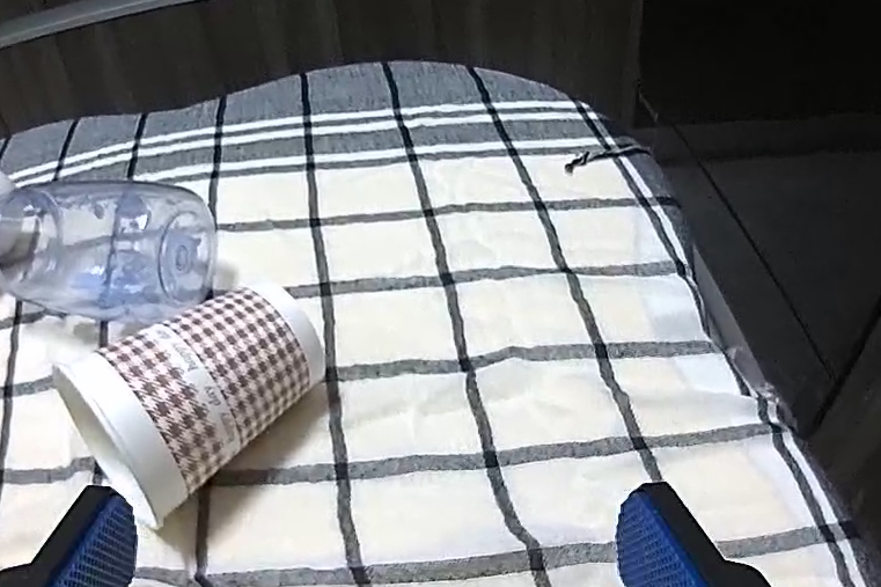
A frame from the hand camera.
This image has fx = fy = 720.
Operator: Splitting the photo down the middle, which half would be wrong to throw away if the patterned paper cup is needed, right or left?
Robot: left
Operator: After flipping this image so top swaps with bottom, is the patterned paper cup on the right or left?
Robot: left
